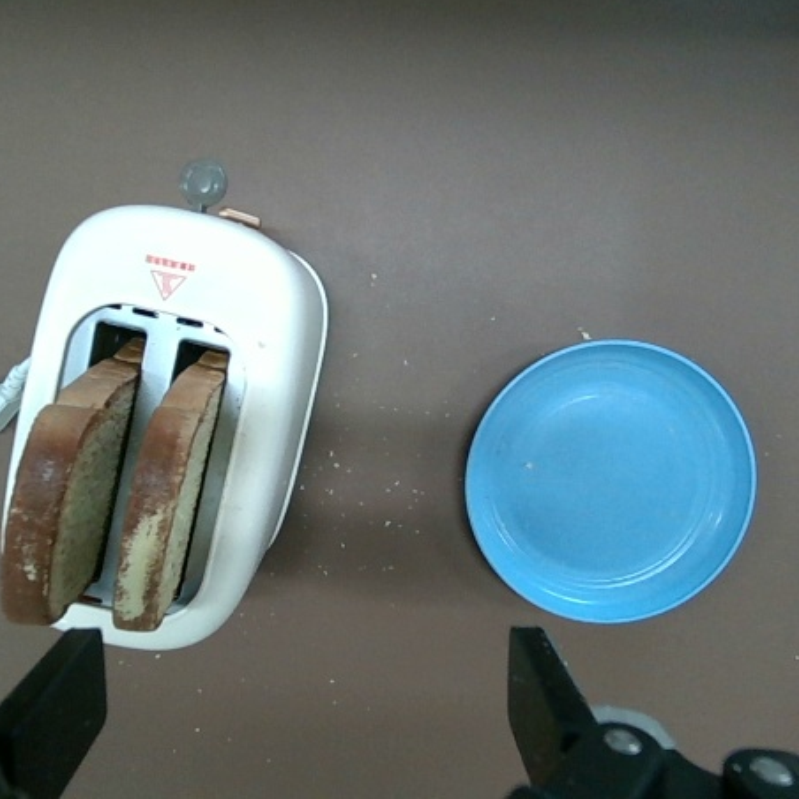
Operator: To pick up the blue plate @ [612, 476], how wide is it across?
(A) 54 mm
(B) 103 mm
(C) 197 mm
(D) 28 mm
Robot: (C) 197 mm
